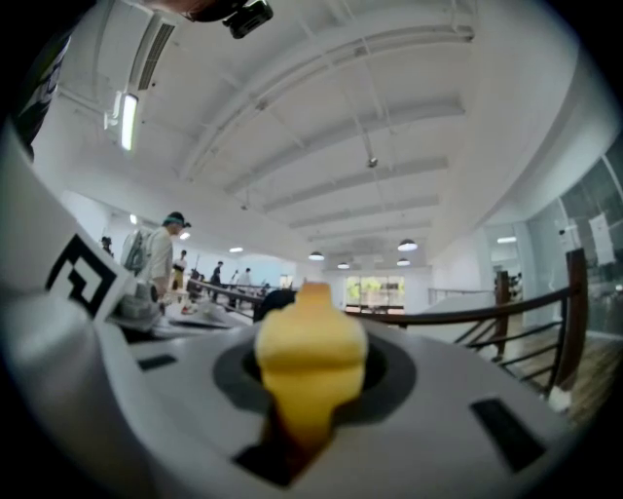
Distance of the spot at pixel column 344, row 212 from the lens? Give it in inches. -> about 194 inches
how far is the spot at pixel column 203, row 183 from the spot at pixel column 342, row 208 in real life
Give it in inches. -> about 167 inches
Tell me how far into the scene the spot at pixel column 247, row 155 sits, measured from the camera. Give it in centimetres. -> about 266 centimetres
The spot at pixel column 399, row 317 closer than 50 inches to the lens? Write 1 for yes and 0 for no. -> 1
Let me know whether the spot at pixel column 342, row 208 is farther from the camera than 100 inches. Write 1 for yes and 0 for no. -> 1
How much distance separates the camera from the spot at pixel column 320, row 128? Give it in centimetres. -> about 213 centimetres
